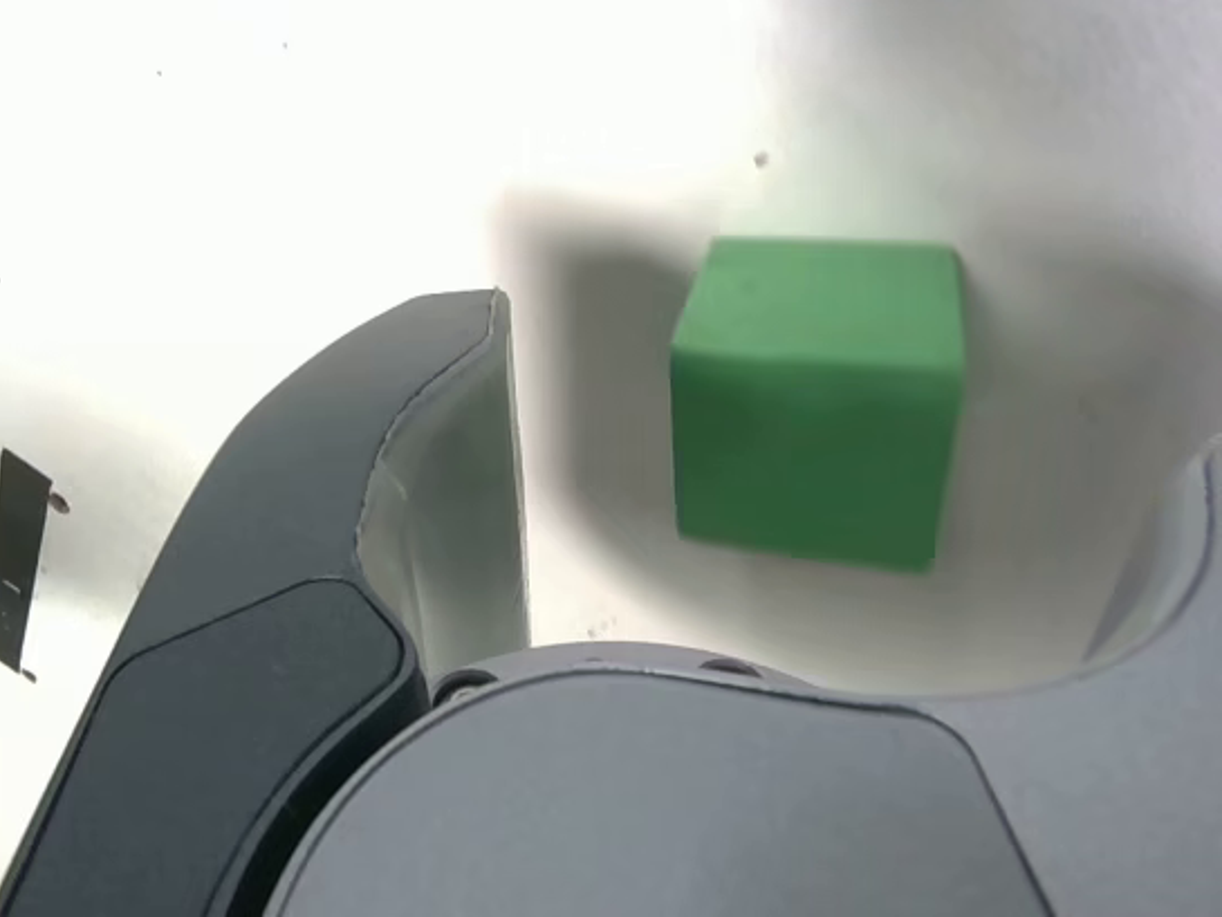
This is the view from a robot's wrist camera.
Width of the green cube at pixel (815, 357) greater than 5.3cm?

no

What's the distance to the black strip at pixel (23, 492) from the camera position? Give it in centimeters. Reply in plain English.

The black strip at pixel (23, 492) lies at roughly 29.8cm from the camera.

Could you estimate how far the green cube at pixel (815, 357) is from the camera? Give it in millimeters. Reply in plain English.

In this image, the depth of the green cube at pixel (815, 357) is roughly 124mm.

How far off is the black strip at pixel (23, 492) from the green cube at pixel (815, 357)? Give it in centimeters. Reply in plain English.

distance from the green cube at pixel (815, 357) to the black strip at pixel (23, 492) is roughly 27.4cm

